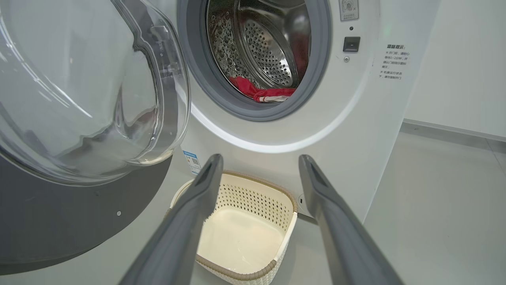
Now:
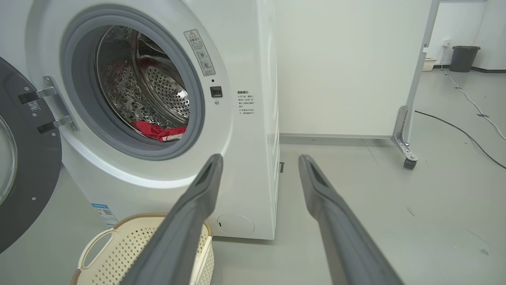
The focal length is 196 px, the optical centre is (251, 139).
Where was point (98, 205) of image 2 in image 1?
[188, 153]
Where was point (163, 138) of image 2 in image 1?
[260, 99]
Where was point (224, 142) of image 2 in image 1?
[340, 112]
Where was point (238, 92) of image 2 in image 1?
[388, 47]
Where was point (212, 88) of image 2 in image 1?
[347, 38]
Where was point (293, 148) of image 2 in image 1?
hidden
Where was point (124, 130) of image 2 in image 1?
[223, 85]
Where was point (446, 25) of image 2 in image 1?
out of view
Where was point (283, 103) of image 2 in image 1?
hidden
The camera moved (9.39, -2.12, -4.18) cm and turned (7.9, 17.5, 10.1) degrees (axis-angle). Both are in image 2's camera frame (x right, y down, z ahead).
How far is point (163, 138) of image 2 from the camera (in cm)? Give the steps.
In image 1: (260, 99)
Lens distortion: small
Corrected for the turn = (260, 99) rotated by (-7.9, -17.5, -10.1) degrees = (195, 130)
Parallax in x = 195 − 163 = 32 px
Pixels from centre = 195 − 251 = -56 px
Depth = (focal length × move right − pixels from centre × move ahead) / parallax = (196 × 9.39 − (-56) × (-4.18)) / 32 = (1840.44 − 234.08) / 32 = 1606.36 / 32 = 50.2 cm
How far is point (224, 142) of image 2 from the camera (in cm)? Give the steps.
In image 1: (340, 112)
Lens distortion: small
Corrected for the turn = (340, 112) rotated by (-7.9, -17.5, -10.1) degrees = (271, 132)
Parallax in x = 271 − 224 = 47 px
Pixels from centre = 271 − 251 = 20 px
Depth = (focal length × move right − pixels from centre × move ahead) / parallax = (196 × 9.39 − 20 × (-4.18)) / 47 = (1840.44 − (-83.6)) / 47 = 1924.04 / 47 = 40.9 cm
